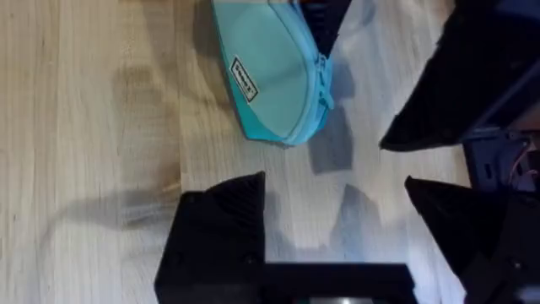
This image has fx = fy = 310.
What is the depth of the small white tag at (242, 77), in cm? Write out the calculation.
Real span ≈ 3.2 cm
Endpoints: (233, 61), (253, 97)
Span in the image = √((253 − 233)² + (97 − 61)²) = 41 px
Depth = focal length × real span ÷ span in the image = 310 × 3.2 ÷ 41 = 24.2 cm
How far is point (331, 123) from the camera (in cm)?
29.6
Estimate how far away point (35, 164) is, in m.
0.234
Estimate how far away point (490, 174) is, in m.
0.321
